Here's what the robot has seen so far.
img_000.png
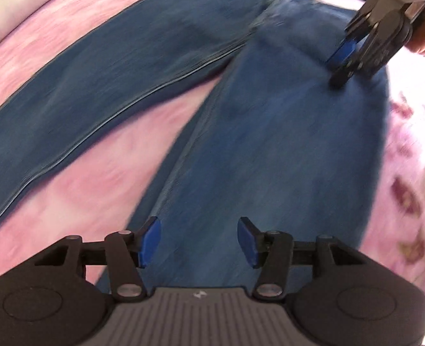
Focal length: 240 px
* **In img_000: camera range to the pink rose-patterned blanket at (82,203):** 21 centimetres.
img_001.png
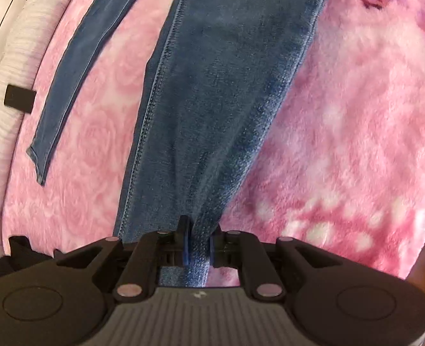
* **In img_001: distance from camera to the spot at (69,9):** 52 centimetres.
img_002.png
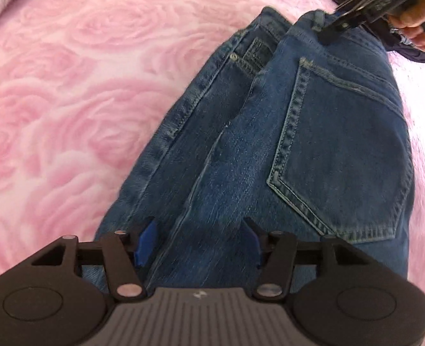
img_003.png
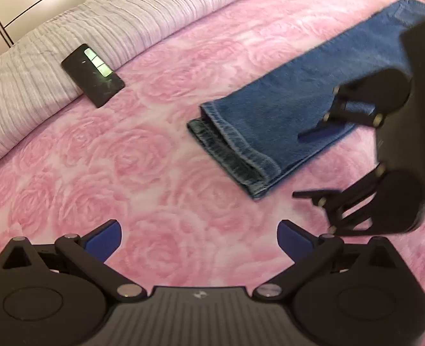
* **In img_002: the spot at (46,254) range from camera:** 8 centimetres.
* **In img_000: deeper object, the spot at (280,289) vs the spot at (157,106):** The spot at (157,106).
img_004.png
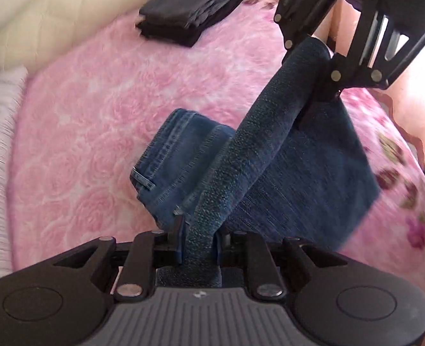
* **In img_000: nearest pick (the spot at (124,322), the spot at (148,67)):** The spot at (124,322).
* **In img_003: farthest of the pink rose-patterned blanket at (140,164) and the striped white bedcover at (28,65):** The striped white bedcover.
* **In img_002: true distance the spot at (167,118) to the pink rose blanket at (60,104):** 11 centimetres.
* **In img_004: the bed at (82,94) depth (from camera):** 63 centimetres.
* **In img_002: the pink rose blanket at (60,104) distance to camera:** 19 centimetres.
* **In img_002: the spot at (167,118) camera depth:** 19 centimetres.
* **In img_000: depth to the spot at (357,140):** 23 centimetres.
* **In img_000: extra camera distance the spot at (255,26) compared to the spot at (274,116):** 7 centimetres.
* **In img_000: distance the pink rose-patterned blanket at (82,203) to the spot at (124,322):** 20 centimetres.
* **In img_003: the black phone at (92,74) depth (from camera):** 42 centimetres.
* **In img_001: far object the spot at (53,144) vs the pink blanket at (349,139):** The spot at (53,144).
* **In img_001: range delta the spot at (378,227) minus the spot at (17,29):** -41 centimetres.
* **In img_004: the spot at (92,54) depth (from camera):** 71 centimetres.
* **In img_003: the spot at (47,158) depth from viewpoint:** 37 centimetres.
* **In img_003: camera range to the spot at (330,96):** 31 centimetres.
